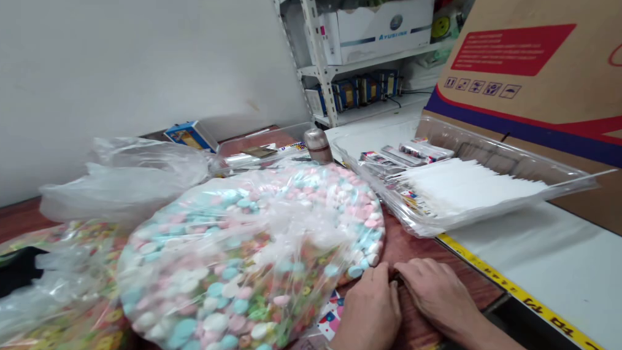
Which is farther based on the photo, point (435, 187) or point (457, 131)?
point (457, 131)

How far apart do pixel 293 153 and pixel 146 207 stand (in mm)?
474

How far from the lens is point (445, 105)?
0.525 m

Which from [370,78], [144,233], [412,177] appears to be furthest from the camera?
[370,78]

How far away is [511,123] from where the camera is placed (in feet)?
1.299

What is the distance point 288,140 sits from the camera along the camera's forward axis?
3.040 feet

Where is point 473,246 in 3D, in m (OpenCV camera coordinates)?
(0.318, 0.187, 0.344)

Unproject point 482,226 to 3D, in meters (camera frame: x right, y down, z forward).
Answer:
(0.372, 0.148, 0.384)

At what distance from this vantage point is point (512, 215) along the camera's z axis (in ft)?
1.282

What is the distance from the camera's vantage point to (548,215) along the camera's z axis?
1.175 ft

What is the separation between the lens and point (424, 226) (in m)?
0.265

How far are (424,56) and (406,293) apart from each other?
1406 mm

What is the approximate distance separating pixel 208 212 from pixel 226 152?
21.31 inches

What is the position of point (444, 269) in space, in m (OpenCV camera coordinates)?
(0.213, 0.200, 0.284)

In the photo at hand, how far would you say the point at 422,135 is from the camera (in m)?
0.625

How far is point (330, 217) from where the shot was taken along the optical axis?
1.302ft

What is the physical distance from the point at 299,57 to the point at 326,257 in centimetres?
112.6

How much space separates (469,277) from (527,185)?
10.62 inches

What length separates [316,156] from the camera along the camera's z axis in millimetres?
557

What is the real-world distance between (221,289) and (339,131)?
0.837 meters

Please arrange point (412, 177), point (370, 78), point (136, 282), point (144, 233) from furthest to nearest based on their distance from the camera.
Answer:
point (370, 78), point (412, 177), point (144, 233), point (136, 282)

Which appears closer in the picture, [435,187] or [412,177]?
[435,187]
